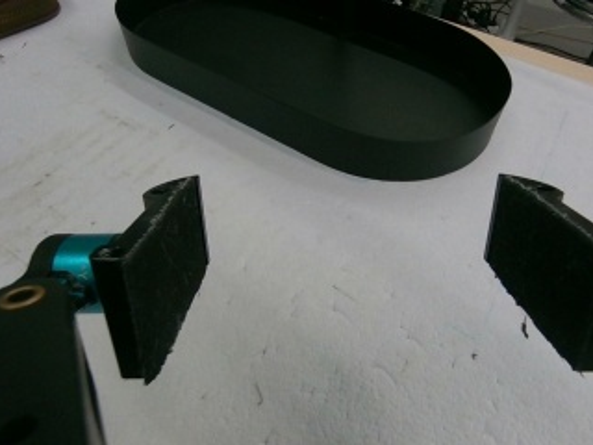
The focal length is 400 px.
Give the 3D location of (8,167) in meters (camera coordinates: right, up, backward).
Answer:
(-0.161, 0.031, -0.231)

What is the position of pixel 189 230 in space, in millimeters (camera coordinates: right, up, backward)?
(-26, -2, -102)

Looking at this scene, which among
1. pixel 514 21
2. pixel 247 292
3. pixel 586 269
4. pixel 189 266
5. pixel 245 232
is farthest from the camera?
pixel 514 21

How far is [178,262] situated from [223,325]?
85 millimetres

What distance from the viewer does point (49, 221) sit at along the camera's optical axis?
20.6cm

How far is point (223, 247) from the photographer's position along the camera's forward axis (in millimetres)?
197

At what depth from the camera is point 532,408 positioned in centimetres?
14.9

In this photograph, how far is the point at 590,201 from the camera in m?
0.219

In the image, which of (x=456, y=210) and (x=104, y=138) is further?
(x=104, y=138)

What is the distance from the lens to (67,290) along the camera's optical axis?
70 millimetres

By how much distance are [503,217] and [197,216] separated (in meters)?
0.081

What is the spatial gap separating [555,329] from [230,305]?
0.127 meters

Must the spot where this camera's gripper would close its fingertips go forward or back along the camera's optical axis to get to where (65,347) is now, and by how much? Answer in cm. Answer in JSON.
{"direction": "back", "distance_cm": 5.5}

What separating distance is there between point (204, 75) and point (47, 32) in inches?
6.95

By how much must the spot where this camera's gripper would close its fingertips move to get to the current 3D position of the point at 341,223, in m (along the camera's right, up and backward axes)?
(0.010, 0.006, -0.096)

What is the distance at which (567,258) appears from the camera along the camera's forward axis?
0.262 ft

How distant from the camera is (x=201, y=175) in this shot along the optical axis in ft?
0.750

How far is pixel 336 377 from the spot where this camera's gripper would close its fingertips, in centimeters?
7.1

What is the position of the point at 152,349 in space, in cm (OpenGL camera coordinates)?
(-2.8, -2.5, -8.1)

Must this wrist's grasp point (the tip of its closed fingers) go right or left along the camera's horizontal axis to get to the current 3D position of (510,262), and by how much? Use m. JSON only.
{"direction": "right", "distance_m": 0.040}

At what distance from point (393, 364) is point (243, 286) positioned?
0.073m

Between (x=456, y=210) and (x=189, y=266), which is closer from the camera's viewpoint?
(x=189, y=266)

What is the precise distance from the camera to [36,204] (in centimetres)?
21.4

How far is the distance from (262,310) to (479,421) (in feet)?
0.312

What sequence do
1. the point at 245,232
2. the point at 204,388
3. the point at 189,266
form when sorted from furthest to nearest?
the point at 245,232 → the point at 204,388 → the point at 189,266

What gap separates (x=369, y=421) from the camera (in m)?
0.147

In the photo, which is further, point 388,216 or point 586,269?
point 388,216
